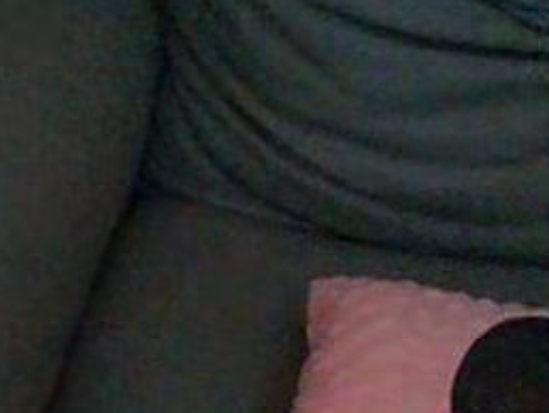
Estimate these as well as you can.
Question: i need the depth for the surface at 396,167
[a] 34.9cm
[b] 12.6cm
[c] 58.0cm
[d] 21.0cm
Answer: c

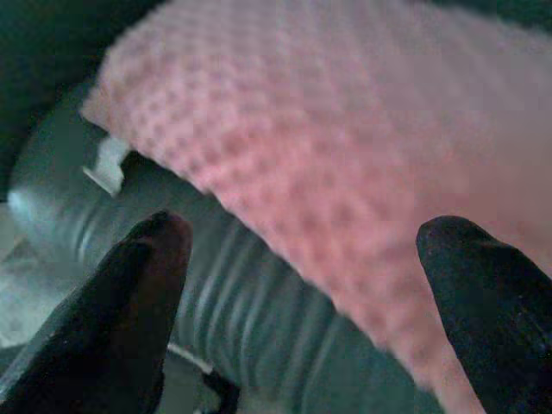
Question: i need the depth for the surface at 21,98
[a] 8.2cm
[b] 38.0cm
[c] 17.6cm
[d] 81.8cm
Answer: b

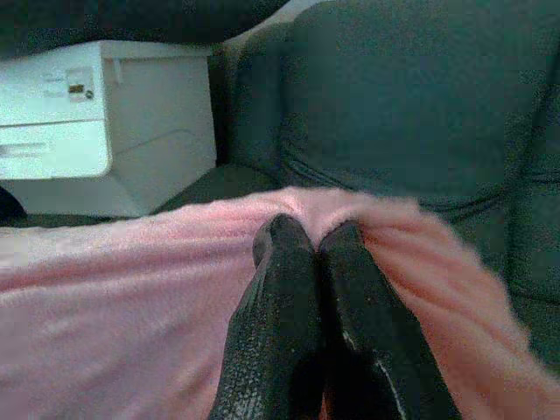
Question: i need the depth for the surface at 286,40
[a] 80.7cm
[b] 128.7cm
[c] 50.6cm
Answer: a

